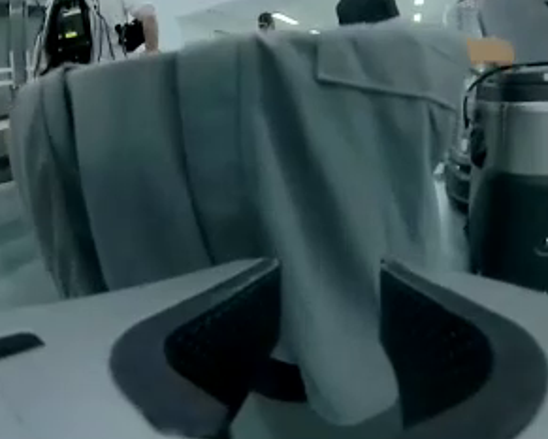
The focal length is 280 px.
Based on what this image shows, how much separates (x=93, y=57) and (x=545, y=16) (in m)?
1.526

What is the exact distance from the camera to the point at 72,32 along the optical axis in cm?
85.2

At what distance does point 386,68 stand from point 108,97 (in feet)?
0.664

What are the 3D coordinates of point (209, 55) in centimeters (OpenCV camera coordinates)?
(-4.5, -10.1, 16.1)

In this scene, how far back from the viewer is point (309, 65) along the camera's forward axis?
0.524 ft

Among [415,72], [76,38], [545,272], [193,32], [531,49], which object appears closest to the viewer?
[415,72]

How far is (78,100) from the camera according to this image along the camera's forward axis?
18.9 cm

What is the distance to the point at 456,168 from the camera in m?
1.222

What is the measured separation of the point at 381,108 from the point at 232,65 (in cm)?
10.4

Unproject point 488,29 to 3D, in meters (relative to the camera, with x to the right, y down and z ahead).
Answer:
(0.561, -0.464, 0.491)

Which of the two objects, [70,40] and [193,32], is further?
[193,32]

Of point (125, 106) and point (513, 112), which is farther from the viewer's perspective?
point (513, 112)

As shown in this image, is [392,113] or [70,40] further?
[70,40]

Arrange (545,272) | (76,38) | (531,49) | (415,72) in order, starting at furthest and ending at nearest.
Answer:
1. (76,38)
2. (545,272)
3. (531,49)
4. (415,72)

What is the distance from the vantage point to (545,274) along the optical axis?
0.528m

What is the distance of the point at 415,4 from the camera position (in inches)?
174.46

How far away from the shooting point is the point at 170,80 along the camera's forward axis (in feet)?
0.576

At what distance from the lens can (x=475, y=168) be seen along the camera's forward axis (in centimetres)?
69.3

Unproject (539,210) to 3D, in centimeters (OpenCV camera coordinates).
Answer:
(57.8, 2.3, 48.2)

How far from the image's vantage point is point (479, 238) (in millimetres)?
720

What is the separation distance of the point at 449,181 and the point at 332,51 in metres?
1.457

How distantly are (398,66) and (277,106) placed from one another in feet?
0.286

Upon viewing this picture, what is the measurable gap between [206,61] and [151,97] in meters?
0.049
